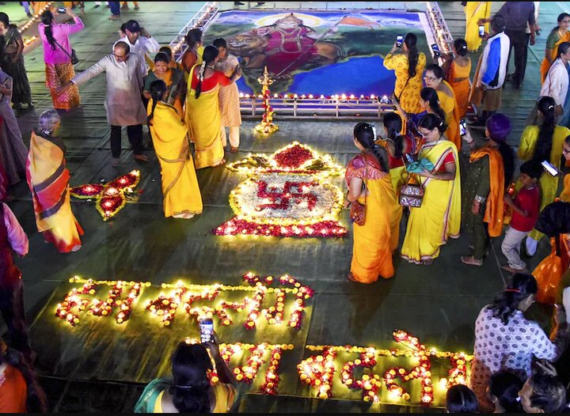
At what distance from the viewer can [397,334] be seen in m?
4.65

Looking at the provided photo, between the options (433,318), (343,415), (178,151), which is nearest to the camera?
(343,415)

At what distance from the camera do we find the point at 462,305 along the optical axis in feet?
16.3

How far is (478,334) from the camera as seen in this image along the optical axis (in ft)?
11.5

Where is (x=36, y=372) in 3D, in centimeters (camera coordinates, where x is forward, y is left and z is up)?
(439, 187, -124)

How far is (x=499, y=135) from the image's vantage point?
15.8ft

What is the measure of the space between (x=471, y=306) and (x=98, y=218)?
3.90m

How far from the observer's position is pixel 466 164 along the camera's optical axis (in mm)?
7098

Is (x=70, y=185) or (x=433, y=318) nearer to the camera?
(x=433, y=318)

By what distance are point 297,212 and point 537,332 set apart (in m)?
3.38

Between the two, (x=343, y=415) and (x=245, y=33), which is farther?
(x=245, y=33)

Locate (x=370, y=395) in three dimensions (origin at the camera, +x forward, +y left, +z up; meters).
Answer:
(4.14, -0.61, -1.33)

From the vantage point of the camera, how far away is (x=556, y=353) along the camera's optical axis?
3385 mm

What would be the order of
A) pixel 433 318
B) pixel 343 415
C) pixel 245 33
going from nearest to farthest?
1. pixel 343 415
2. pixel 433 318
3. pixel 245 33

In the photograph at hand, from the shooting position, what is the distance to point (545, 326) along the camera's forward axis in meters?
4.77

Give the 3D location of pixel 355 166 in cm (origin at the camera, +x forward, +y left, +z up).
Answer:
(462, -56, 33)

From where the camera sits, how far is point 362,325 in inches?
188

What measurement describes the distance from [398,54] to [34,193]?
166 inches

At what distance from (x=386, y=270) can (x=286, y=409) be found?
1686 mm

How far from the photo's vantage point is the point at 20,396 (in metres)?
2.99

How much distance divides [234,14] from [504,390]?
466 inches

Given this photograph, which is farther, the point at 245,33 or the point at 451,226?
the point at 245,33

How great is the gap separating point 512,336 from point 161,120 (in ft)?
12.6
